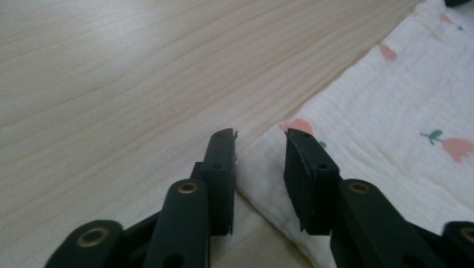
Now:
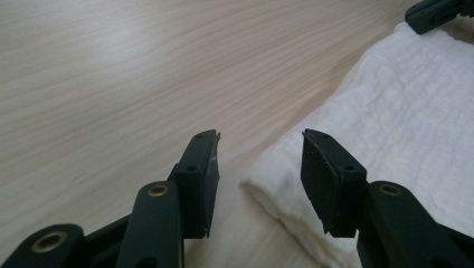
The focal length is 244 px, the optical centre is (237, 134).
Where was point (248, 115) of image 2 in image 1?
[258, 166]
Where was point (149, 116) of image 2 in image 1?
[120, 179]
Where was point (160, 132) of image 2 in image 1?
[135, 203]
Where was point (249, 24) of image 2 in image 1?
[257, 24]
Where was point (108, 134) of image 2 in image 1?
[61, 213]
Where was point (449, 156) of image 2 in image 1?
out of view
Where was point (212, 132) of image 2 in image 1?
on the gripper
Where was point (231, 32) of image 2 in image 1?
[234, 38]
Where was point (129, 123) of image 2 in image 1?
[91, 192]
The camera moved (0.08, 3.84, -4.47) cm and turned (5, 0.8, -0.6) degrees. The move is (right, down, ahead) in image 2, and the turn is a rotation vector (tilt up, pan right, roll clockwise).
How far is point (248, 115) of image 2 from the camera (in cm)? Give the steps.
Match in image 1: (258, 166)
Lens distortion: small
With the camera's turn undone = (258, 166) rotated by (-5, -0.8, 0.6) degrees = (254, 188)
Disparity in y = 188 - 115 = 73 px
Pixels from centre = 188 - 134 = 54 px
Depth = (focal length · move down - pixels from centre · move ahead) / disparity = (244 · 3.84 - 54 · (-4.47)) / 73 = (936.96 - (-241.38)) / 73 = 1178.34 / 73 = 16.1 cm
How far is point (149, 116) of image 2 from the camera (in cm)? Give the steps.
Match in image 1: (120, 179)
Lens distortion: small
With the camera's turn undone = (120, 179) rotated by (-5, -0.8, 0.6) degrees = (113, 201)
Disparity in y = 201 - 116 = 85 px
Pixels from centre = 201 - 134 = 67 px
Depth = (focal length · move down - pixels from centre · move ahead) / disparity = (244 · 3.84 - 67 · (-4.47)) / 85 = (936.96 - (-299.49)) / 85 = 1236.45 / 85 = 14.5 cm
